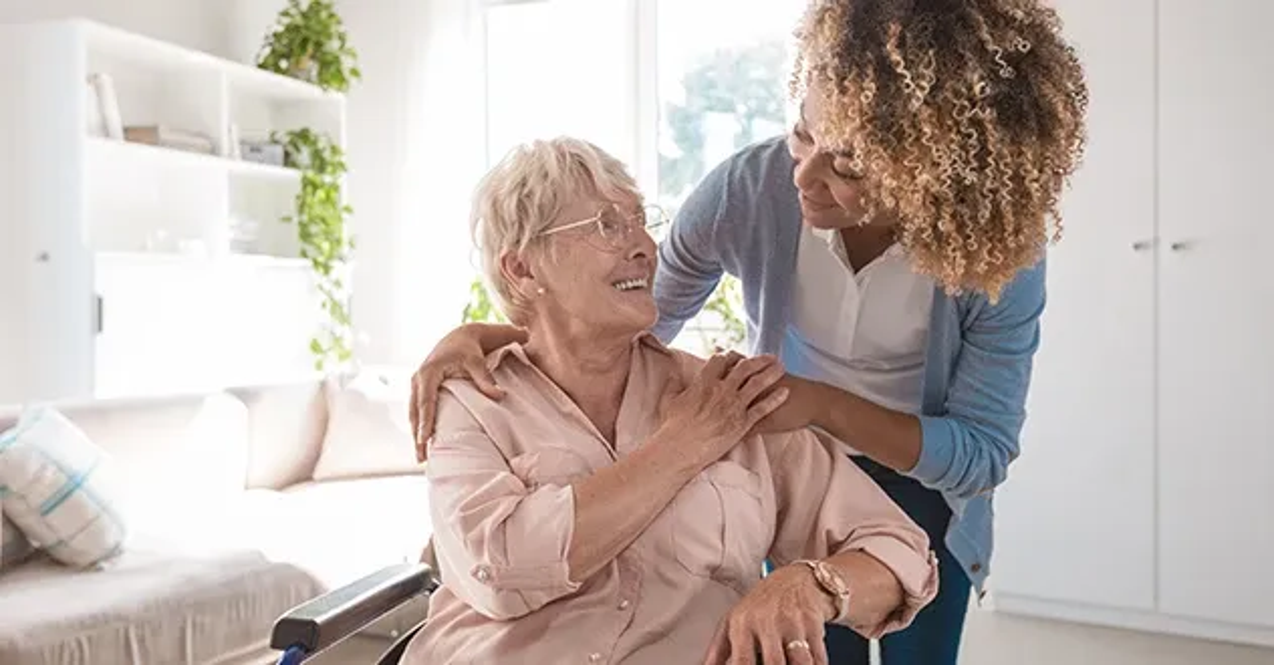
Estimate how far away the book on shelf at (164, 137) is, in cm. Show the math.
Endpoints: (122, 130), (216, 145)
Actual span ~ 34.5 cm
Apparent span = sqrt((216 - 122)**2 + (145 - 130)**2) = 95 px
Focal length ~ 1180 px
Distance from the camera = focal length * actual span / apparent span = 1180 * 34.5 / 95 = 428.5 cm
